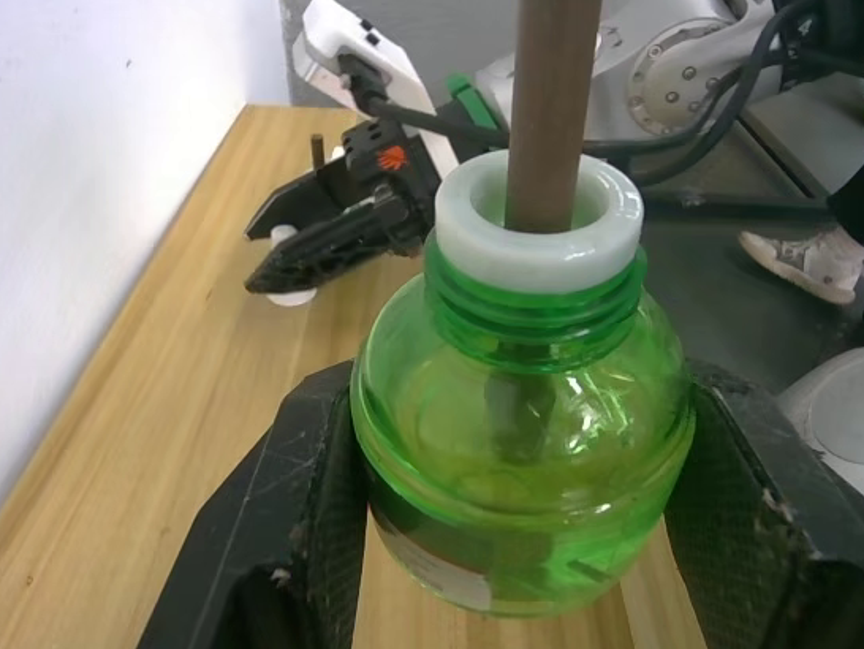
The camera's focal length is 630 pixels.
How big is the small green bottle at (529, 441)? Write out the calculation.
Real size: about 5.6 cm
Edges: (471, 162), (565, 610)
Apparent size = sqrt((565 - 471)^2 + (610 - 162)^2) = 458 px
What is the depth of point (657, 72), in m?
0.259
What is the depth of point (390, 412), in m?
0.071
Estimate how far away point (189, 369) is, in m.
0.300
